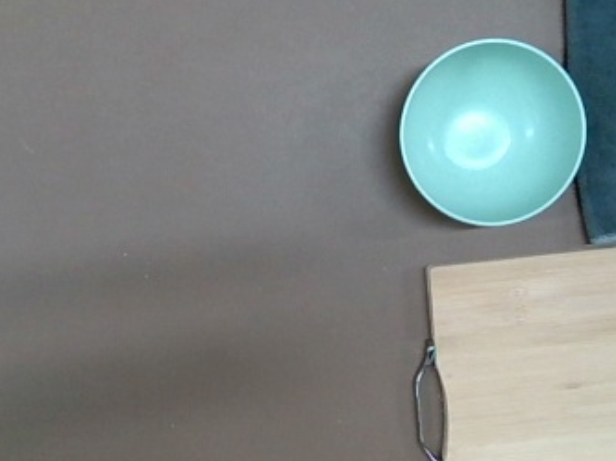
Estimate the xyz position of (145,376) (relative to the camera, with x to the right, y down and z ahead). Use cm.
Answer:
(-13.4, 12.0, 58.2)

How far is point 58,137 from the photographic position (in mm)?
564

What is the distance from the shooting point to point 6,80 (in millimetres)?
560

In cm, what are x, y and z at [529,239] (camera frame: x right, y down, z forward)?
(17.6, 0.7, 57.5)

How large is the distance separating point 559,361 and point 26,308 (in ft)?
1.41

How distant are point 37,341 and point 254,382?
181mm

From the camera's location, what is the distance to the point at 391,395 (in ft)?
1.92

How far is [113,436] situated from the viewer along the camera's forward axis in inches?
23.06

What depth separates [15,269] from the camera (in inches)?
22.57

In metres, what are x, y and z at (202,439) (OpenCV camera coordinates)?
(-0.087, 0.172, 0.587)

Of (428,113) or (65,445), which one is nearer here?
(428,113)

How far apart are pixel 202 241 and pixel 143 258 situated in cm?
5.0

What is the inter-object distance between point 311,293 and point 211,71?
0.19m

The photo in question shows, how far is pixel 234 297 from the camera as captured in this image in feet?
1.89

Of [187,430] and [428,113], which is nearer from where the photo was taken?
[428,113]

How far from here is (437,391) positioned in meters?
0.58

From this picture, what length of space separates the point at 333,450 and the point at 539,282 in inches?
8.41

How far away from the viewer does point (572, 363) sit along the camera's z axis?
1.881 ft

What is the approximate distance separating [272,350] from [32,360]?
19.8 centimetres

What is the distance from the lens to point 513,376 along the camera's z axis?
574 mm
